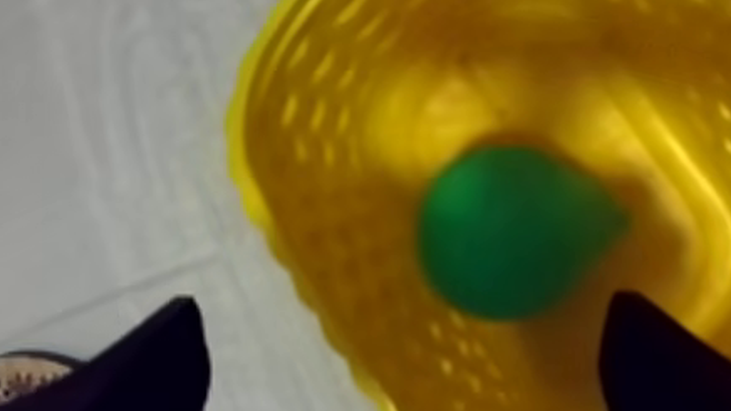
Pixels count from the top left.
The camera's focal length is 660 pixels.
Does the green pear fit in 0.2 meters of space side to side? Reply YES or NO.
YES

